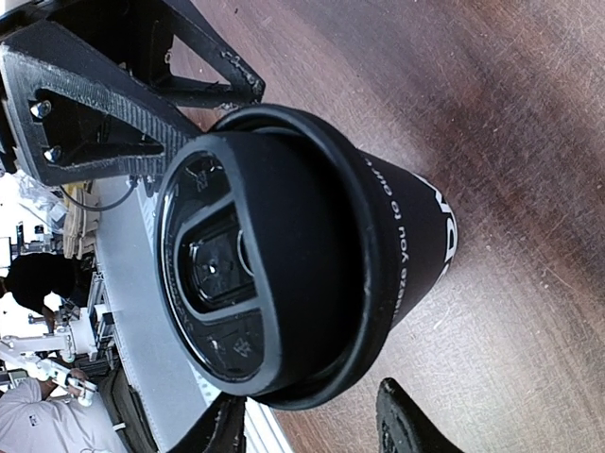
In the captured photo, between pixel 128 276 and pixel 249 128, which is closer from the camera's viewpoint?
pixel 249 128

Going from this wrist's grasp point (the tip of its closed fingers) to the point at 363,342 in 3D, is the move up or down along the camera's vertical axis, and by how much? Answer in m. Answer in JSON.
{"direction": "up", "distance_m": 0.028}

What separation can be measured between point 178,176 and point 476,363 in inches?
6.47

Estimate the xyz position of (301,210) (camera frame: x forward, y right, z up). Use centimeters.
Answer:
(6.9, -0.1, 0.3)

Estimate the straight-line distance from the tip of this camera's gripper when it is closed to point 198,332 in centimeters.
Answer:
4.1

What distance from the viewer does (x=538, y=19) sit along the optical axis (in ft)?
0.353

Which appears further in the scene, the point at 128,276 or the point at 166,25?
the point at 128,276

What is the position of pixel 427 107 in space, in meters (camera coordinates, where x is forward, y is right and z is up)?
(0.156, 0.064, 0.063)

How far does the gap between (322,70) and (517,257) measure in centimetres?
16.7

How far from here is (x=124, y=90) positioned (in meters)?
0.079

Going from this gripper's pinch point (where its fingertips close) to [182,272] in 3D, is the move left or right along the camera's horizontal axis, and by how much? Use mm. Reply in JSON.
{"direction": "left", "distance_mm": 41}

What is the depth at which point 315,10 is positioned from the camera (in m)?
0.203

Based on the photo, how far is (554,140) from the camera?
0.372ft

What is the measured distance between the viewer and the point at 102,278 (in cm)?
67.9

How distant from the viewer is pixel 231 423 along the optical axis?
7.2 cm

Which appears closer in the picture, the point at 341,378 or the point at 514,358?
the point at 341,378

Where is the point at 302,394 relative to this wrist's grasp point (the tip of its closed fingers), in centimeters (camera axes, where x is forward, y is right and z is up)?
(-1.5, -0.3, 0.9)

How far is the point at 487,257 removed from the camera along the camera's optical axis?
140 millimetres

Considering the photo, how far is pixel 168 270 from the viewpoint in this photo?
0.329 feet

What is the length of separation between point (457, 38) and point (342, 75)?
0.255 feet

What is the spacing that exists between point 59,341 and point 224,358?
3.567 feet

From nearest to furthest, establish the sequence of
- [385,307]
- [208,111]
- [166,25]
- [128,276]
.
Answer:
[385,307] → [166,25] → [208,111] → [128,276]

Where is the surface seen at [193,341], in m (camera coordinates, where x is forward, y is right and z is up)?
(0.094, -0.036, -0.037)

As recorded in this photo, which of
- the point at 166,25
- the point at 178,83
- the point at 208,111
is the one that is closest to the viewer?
the point at 166,25

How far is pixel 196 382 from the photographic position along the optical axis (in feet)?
1.154

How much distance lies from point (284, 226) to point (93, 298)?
2.969ft

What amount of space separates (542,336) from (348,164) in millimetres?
133
